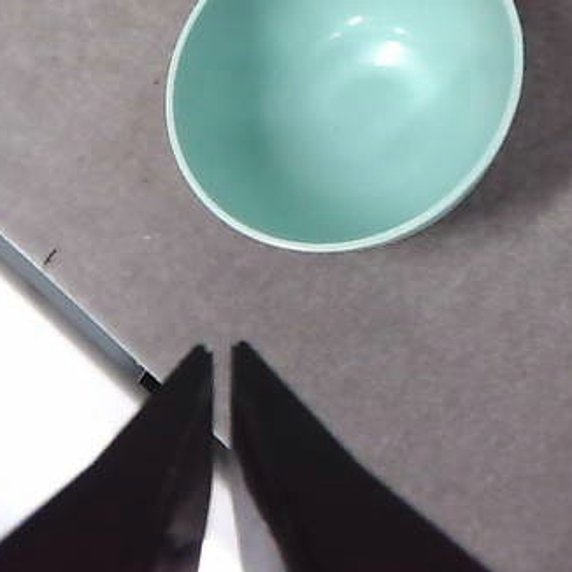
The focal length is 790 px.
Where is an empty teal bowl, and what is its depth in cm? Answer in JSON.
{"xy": [344, 78], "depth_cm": 31.2}
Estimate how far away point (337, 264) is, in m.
0.30
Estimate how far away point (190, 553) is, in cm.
9.6
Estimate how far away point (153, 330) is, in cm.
31.9
